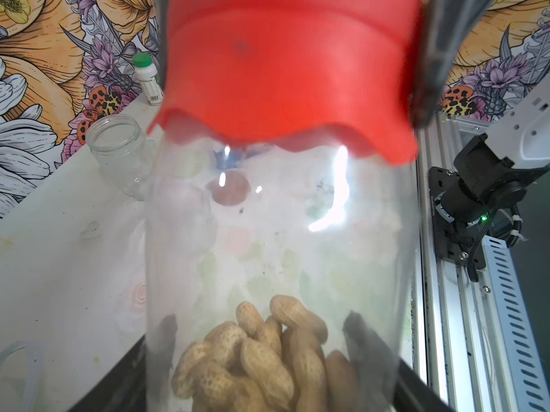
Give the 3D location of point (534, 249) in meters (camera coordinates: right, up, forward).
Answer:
(0.444, -0.070, 0.424)

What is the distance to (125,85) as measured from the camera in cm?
58.4

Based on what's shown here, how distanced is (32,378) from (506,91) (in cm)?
98.3

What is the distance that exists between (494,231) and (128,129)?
64.9 cm

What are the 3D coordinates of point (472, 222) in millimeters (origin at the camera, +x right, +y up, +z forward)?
(337, -26, 415)

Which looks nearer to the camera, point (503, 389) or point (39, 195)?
point (503, 389)

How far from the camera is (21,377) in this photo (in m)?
0.283

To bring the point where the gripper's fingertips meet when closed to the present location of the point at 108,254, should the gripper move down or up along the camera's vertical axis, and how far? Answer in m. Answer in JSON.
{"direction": "down", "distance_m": 0.029}

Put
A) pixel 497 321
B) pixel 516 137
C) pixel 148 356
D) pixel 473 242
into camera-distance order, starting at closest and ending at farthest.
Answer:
pixel 148 356, pixel 516 137, pixel 497 321, pixel 473 242

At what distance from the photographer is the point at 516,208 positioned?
17.78 inches

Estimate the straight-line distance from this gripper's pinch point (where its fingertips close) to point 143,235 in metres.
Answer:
0.379

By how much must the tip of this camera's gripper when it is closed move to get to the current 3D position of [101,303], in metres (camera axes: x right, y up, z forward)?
(-0.253, -0.088, 0.238)

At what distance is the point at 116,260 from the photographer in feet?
1.219

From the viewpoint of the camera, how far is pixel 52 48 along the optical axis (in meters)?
0.407

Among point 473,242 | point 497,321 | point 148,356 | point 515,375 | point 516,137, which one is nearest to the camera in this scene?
point 148,356

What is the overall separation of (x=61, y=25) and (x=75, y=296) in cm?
47.2

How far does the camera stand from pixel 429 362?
327 millimetres

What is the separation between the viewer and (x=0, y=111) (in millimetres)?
362

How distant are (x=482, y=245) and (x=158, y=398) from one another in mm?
517

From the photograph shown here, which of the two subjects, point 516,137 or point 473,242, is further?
point 473,242

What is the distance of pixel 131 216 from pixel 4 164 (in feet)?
0.782

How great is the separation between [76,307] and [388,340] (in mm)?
444

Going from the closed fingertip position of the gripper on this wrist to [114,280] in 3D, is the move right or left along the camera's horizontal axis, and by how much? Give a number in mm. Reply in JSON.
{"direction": "left", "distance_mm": 248}

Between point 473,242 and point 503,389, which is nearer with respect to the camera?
point 503,389

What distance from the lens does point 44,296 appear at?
335mm

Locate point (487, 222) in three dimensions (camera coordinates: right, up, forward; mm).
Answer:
(356, -26, 411)

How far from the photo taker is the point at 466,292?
0.373m
